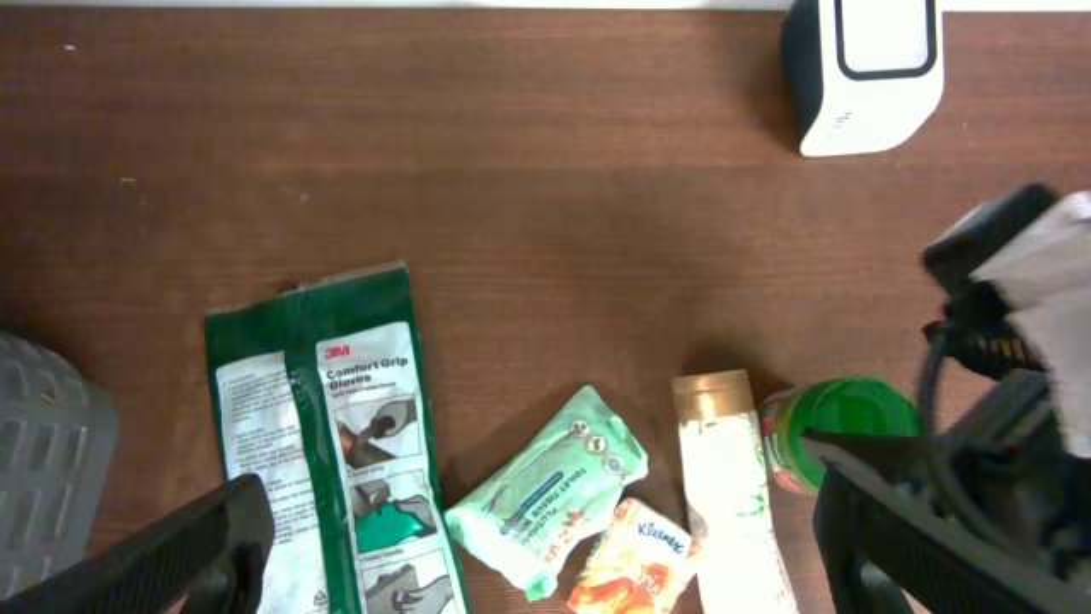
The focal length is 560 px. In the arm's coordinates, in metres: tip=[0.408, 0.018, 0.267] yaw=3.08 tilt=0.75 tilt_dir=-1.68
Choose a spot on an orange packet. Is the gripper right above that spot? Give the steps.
Orange packet: at (641, 563)
Spot straight below the gripper: (526, 482)
Gap right in the image ≈ 0.070 m
Gap up in the image ≈ -0.046 m
Image right, in the arm's axes = (cos(yaw), sin(yaw)) = (cos(3.08), sin(3.08)) = (-0.998, 0.062)
Image up, in the arm's axes = (-sin(yaw), cos(yaw)) = (-0.062, -0.998)
Move = gap right * image right + gap up * image up = 0.070 * (-0.998, 0.062) + (-0.046) * (-0.062, -0.998) = (-0.067, 0.050) m
New position = tip + move = (0.408, 0.018) + (-0.067, 0.050) = (0.341, 0.068) m
Distance to move = sqrt((-0.067)^2 + 0.050^2) = 0.084 m
Lined up (within 0.02 m)? 0.084 >= 0.02, so no
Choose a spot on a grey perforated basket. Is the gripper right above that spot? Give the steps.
Grey perforated basket: at (58, 415)
Spot straight below the gripper: (526, 482)
Gap right in the image ≈ -0.254 m
Gap up in the image ≈ 0.033 m
Image right, in the arm's axes = (cos(yaw), sin(yaw)) = (cos(3.08), sin(3.08)) = (-0.998, 0.062)
Image up, in the arm's axes = (-sin(yaw), cos(yaw)) = (-0.062, -0.998)
Move = gap right * image right + gap up * image up = -0.254 * (-0.998, 0.062) + 0.033 * (-0.062, -0.998) = (0.251, -0.049) m
New position = tip + move = (0.408, 0.018) + (0.251, -0.049) = (0.659, -0.031) m
Distance to move = sqrt(0.251^2 + (-0.049)^2) = 0.256 m
Lined up (within 0.02 m)? 0.256 >= 0.02, so no
